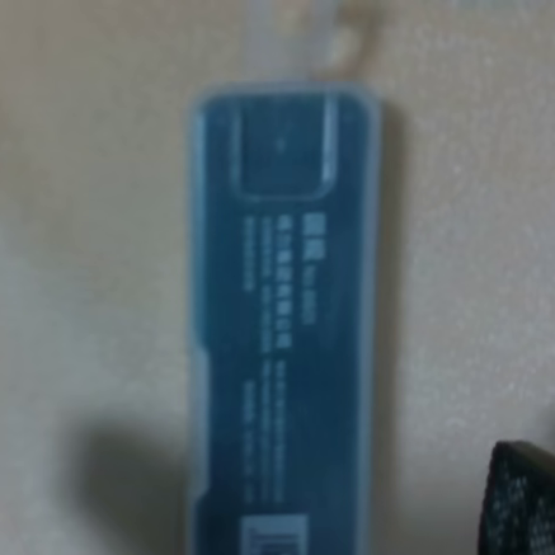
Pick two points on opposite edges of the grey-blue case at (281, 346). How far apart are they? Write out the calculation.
Real size ≈ 3.3 cm
Edges: (193, 346), (371, 347)
Size in the image = √((371 - 193)² + (347 - 346)²) = 178 px
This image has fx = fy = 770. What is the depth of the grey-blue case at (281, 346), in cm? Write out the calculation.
Depth = focal length × real size / size in the image = 770 × 3.3 / 178 = 14.3 cm
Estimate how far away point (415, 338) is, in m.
0.157
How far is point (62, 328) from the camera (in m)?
0.158
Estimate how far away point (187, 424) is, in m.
0.161
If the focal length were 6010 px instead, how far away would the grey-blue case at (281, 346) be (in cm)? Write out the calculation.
Depth = focal length × real size / size in the image = 6010 × 3.3 / 178 = 111.4 cm
